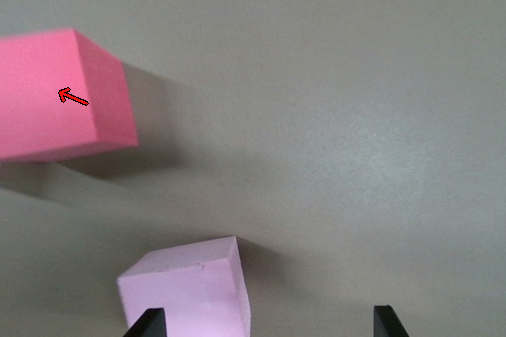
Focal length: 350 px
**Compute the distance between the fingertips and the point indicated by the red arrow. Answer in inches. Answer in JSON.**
{"value_in": 6.2}

